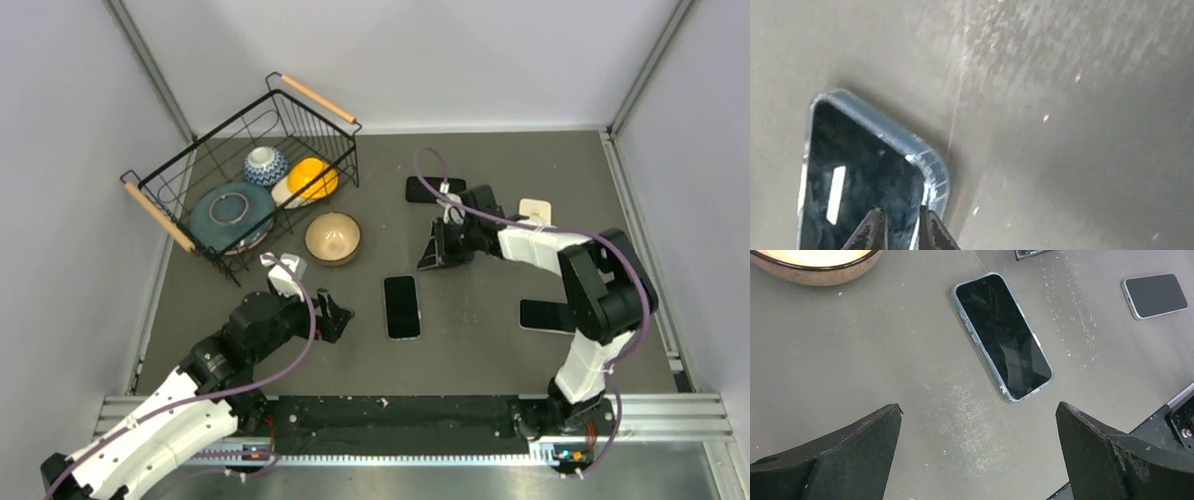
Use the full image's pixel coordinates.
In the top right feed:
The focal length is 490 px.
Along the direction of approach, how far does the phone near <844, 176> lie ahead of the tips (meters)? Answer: Looks like 0.049 m.
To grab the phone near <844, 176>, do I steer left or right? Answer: I'm going with left.
